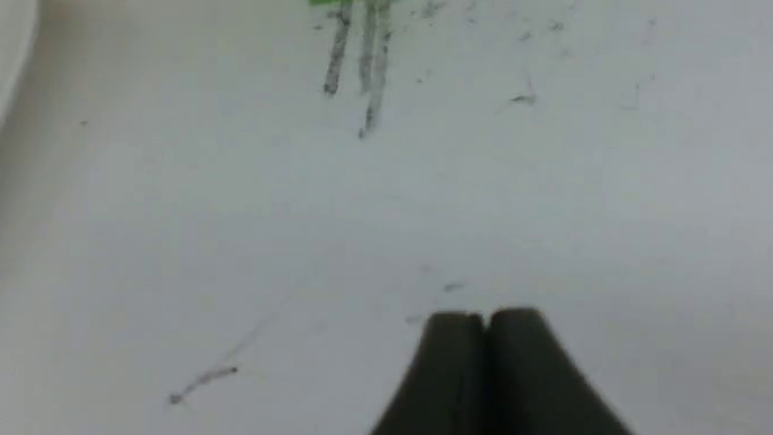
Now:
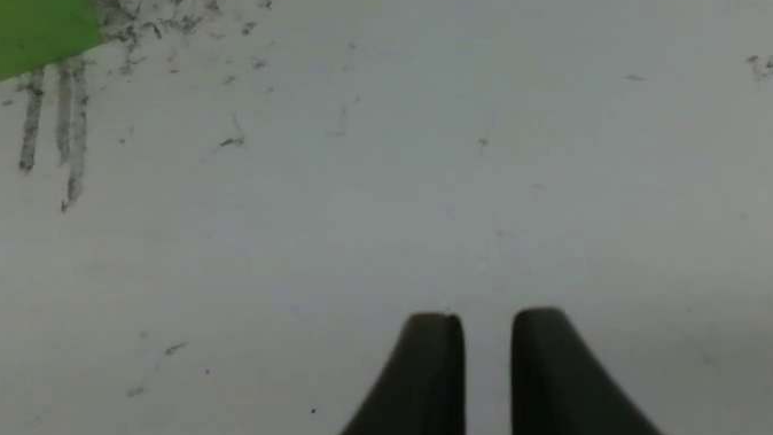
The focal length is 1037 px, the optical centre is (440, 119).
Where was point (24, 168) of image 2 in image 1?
[328, 91]
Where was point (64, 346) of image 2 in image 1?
[346, 267]
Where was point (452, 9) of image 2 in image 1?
[766, 0]
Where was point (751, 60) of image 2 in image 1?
out of view
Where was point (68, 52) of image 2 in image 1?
out of view
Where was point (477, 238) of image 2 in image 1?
[765, 247]
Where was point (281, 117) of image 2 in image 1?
[574, 84]
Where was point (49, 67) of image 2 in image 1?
out of view
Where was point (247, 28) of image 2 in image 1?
out of view
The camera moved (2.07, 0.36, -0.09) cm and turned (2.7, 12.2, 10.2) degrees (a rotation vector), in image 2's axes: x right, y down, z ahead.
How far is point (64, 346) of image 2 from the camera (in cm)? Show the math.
Same point in image 1: (346, 267)
Lens distortion: small
Corrected for the turn = (346, 267) rotated by (-2.7, -12.2, -10.2) degrees = (149, 360)
Disparity in x = 149 - 64 = 85 px
Pixels from centre = 149 - 440 = -291 px
Depth = (focal length * move right - pixels from centre * move ahead) / disparity = (1037 * 2.07 - (-291) * (-0.09)) / 85 = (2146.59 - 26.19) / 85 = 2120.4 / 85 = 24.9 cm
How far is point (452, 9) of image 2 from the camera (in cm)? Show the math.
Same point in image 1: (766, 0)
Lens distortion: small
Corrected for the turn = (766, 0) rotated by (-2.7, -12.2, -10.2) degrees = (515, 19)
Disparity in x = 515 - 452 = 63 px
Pixels from centre = 515 - 440 = 75 px
Depth = (focal length * move right - pixels from centre * move ahead) / disparity = (1037 * 2.07 - 75 * (-0.09)) / 63 = (2146.59 - (-6.75)) / 63 = 2153.34 / 63 = 34.2 cm
